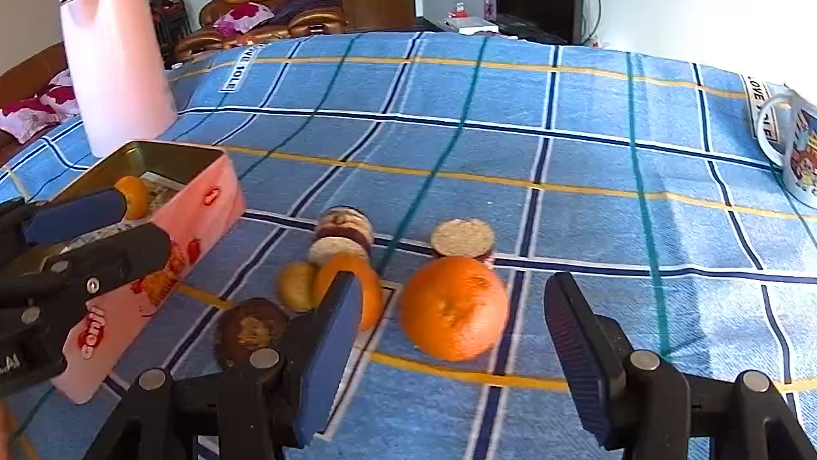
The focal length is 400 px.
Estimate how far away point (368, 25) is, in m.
4.227
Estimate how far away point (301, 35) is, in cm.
295.9
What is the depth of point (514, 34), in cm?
193.8
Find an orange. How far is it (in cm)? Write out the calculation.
Location: (455, 302)
Endpoints: (417, 271), (492, 346)
Apparent size = sqrt((492 - 417)^2 + (346 - 271)^2) = 106 px
Real size: about 4.6 cm
Distance = focal length * real size / apparent size = 400 * 4.6 / 106 = 17.4 cm
